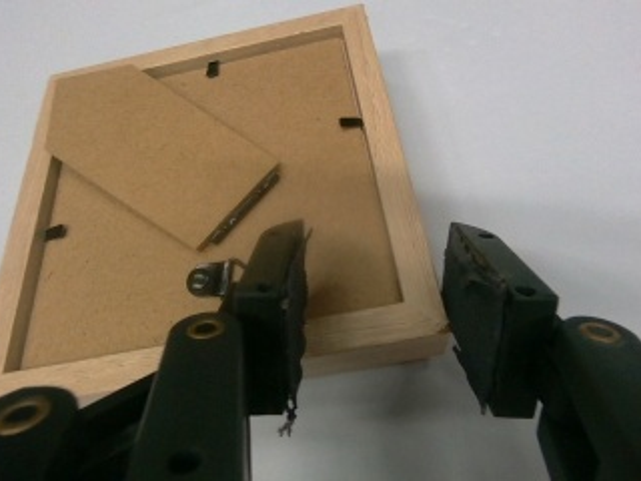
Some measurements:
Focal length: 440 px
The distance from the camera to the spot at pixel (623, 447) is 1.9 inches.
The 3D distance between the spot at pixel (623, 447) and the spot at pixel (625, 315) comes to 3.5 inches.
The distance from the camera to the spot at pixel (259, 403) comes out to 3.0 inches.
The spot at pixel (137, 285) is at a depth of 4.7 inches.
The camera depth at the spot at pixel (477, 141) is 6.1 inches.
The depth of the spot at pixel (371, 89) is 5.7 inches.
